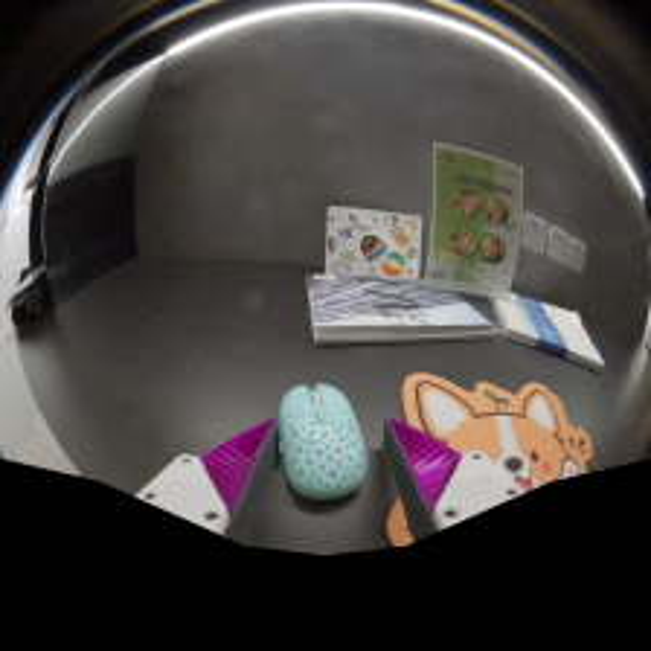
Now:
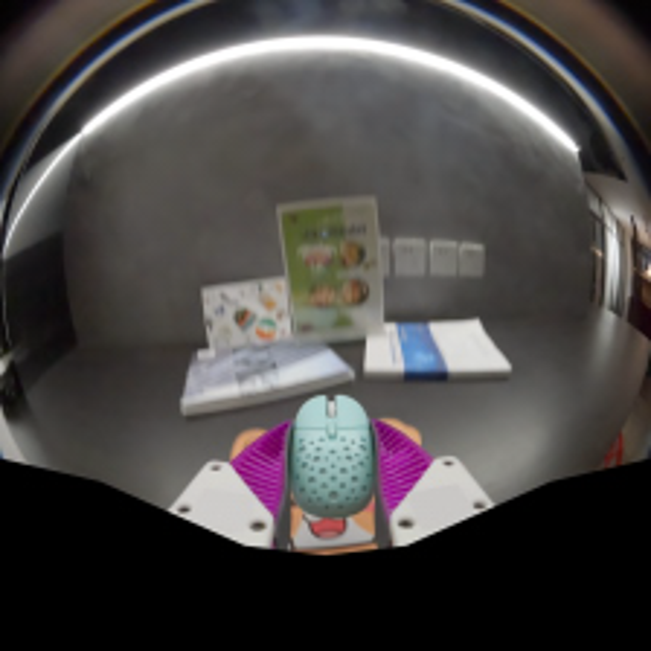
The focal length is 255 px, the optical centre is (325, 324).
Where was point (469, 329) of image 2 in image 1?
[571, 319]
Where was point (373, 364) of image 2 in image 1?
[512, 325]
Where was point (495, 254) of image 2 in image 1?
[592, 257]
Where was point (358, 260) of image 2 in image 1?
[502, 219]
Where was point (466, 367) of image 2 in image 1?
[579, 352]
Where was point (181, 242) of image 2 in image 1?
[307, 154]
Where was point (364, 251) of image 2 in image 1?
[508, 213]
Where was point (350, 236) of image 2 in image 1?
[498, 194]
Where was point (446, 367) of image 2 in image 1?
[566, 347]
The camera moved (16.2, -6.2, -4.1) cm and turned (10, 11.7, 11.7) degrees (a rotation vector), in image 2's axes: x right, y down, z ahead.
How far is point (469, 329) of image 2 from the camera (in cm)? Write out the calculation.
Match in image 1: (571, 319)
Lens distortion: too large to triangulate
Estimated depth ≈ 55.7 cm
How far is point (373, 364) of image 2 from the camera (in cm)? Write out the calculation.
Match in image 1: (512, 325)
Lens distortion: too large to triangulate
Estimated depth ≈ 45.5 cm
